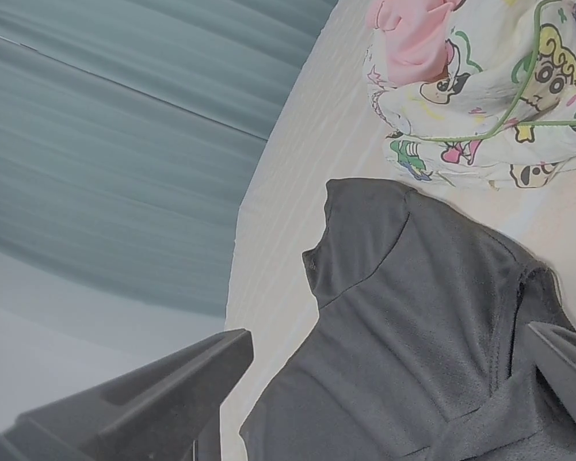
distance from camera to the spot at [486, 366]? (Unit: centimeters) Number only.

13.6

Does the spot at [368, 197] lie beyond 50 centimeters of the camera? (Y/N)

N

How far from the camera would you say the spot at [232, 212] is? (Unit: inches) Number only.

77.9

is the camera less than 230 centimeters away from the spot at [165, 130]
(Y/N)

Y

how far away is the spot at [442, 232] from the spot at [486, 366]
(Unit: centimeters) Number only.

9.4

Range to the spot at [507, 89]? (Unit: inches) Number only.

4.4

